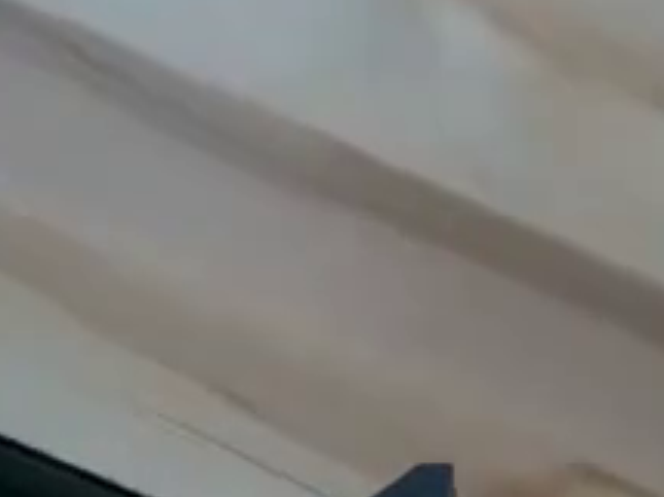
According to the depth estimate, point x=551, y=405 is 8.9 in from the camera.
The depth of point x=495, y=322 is 8.9 in.
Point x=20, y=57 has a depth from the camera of 9.7 in.
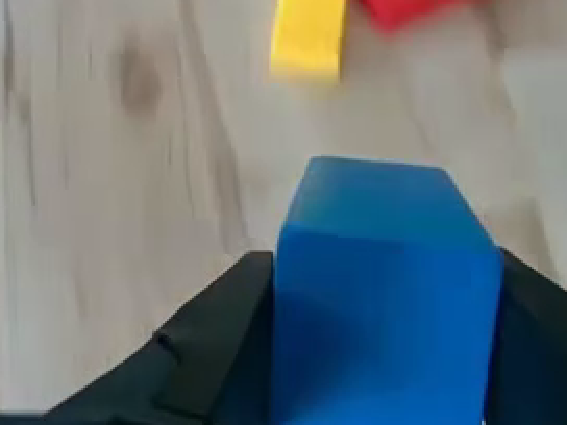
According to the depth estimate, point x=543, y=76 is 11.6 in from the camera.
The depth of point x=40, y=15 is 12.2 in.
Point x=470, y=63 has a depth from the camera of 11.7 in.
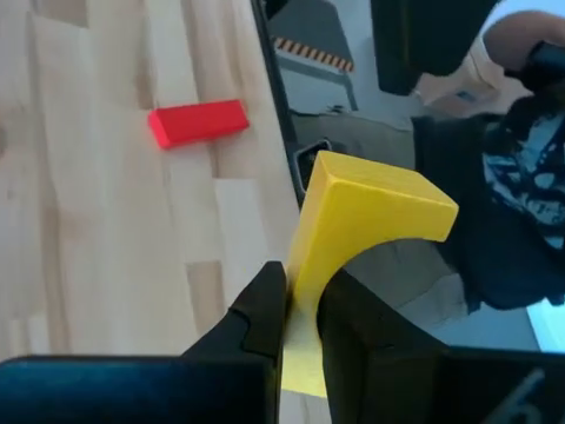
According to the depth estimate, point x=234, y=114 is 13.6 in from the camera.
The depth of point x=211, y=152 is 13.1 in.
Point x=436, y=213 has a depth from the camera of 3.4 in.
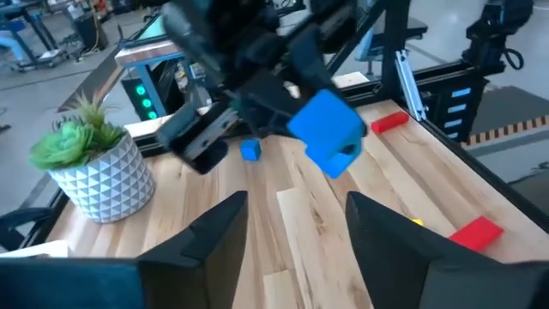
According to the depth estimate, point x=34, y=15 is 178.3 in from the camera.
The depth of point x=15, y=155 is 105.8 in.
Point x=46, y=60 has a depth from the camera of 192.6 in.
